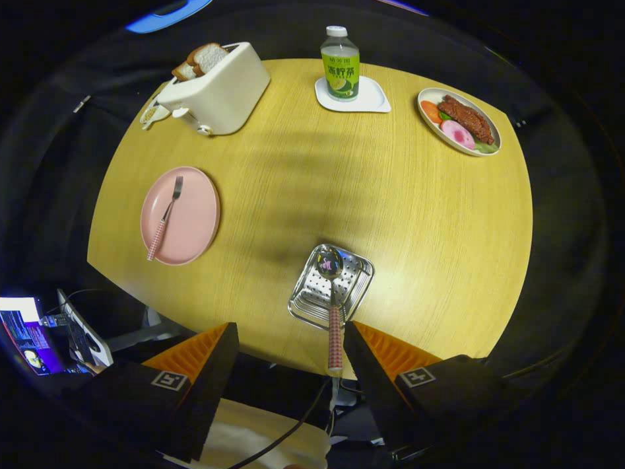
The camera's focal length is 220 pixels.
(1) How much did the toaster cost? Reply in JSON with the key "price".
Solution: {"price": "can't tell from the photo"}
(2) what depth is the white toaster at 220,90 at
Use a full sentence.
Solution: In this image, the depth of the white toaster at 220,90 is roughly 25.0 cm.
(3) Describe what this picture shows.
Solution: A robot gripper's view looks down on a wooden table holding a toaster with bread, a bottle on a white dish, a plate of food, a fork on a plate, and a ladle or spoon on a metal tray.
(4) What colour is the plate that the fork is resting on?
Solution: The plate under the fork is pink.
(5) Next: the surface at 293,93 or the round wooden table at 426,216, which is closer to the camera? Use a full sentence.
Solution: Looking at the surface at 293,93 and the round wooden table at 426,216, what sits nearer the lens is the round wooden table at 426,216.
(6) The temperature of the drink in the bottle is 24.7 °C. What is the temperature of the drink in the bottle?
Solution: The drink in the bottle is at 24.7 °C.
